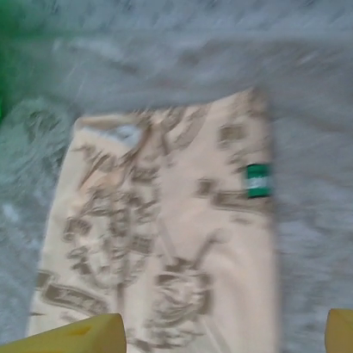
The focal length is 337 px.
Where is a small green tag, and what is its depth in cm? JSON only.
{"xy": [259, 179], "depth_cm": 33.1}
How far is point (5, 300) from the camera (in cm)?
35.0
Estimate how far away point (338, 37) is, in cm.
37.2
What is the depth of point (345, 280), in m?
0.288
